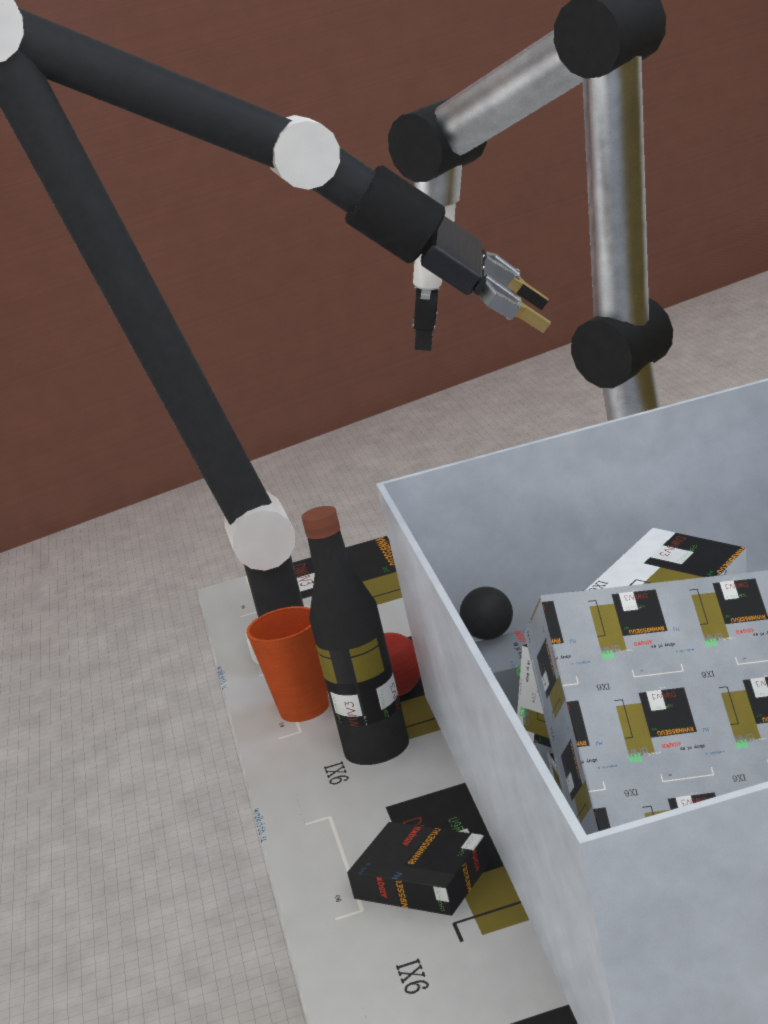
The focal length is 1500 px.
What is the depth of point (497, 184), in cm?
482.8
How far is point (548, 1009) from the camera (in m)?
0.991
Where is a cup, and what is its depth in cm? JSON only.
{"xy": [290, 662], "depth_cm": 139.2}
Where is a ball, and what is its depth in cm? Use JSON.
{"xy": [486, 613], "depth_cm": 130.0}
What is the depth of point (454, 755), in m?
1.295
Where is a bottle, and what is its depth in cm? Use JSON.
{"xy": [352, 648], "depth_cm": 128.2}
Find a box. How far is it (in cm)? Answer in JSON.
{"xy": [419, 868], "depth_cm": 112.2}
